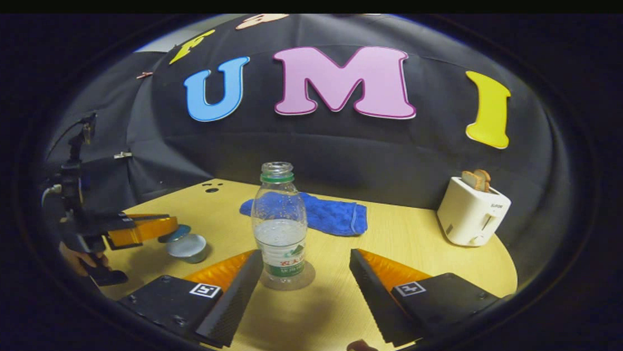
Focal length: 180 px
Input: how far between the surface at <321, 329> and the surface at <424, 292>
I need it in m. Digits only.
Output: 0.187
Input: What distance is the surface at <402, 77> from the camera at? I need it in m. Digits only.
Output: 0.415
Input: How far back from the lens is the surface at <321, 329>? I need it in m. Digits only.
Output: 0.154
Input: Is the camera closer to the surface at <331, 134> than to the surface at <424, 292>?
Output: no
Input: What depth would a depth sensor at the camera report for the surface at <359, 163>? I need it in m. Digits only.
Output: 0.560
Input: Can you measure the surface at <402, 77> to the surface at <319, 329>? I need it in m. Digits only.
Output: 0.663
